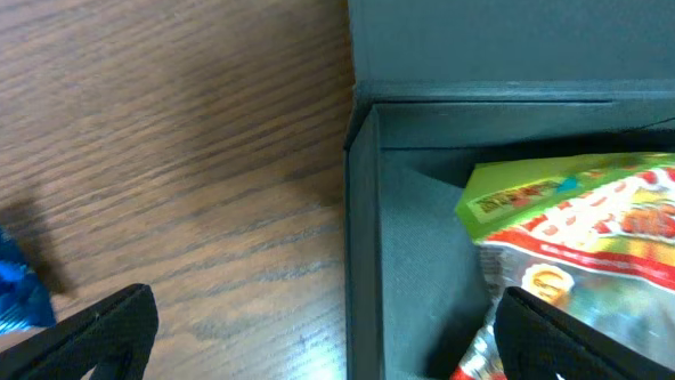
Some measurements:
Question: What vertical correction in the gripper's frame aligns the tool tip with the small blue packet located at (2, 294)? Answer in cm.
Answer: You'd move 4.4cm down.

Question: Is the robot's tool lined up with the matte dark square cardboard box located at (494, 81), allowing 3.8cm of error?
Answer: no

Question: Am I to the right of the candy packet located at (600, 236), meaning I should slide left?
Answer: no

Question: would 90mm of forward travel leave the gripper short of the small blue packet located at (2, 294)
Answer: no

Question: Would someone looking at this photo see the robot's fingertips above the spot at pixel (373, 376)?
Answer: Yes.

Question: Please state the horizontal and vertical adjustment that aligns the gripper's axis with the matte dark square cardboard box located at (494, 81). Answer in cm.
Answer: Go 5.3cm to the right and 4.8cm up.

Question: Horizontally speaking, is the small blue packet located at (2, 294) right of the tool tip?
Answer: no

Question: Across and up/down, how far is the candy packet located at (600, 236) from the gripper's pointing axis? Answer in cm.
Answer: Shift 11.9cm to the right and 2.0cm down.

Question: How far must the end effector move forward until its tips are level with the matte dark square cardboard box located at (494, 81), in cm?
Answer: Close to 4.4cm.

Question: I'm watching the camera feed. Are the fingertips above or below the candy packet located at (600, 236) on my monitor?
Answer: The fingertips appear below the candy packet located at (600, 236) in the photo.

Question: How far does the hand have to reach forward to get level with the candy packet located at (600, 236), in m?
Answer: Something like 0.059m.

